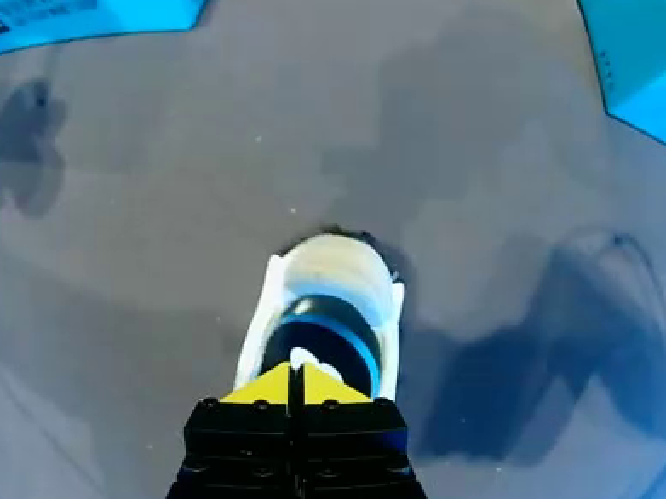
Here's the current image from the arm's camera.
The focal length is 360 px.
How far does the camera sit from the spot at pixel <363, 75> (cm)? Leave out the unit.
26.0

What's the camera depth reading for the spot at pixel <60, 254> (cm)? Leave out the unit.
24.3

Give the depth of the spot at pixel <48, 269> relative to the camera. [cm] Leave out the unit.
24.2

Estimate how far the spot at pixel <447, 303> lies from the spot at pixel <48, 269> in the physical scene. [cm] Leave out the unit.
33.1

